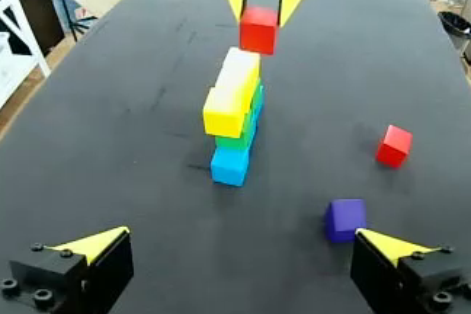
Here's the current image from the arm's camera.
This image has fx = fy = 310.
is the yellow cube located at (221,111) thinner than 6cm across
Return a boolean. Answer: True
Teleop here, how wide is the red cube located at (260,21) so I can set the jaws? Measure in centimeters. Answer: 3.0cm
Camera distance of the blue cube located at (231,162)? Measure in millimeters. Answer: 286mm
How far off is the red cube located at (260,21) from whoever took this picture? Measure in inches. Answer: 9.7in
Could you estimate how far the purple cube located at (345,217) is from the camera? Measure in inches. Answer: 9.7in
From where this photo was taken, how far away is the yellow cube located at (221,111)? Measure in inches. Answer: 9.8in
